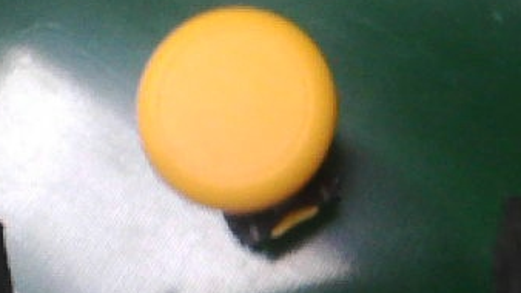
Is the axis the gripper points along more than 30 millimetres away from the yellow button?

no

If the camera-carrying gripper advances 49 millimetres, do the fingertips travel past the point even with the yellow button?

yes

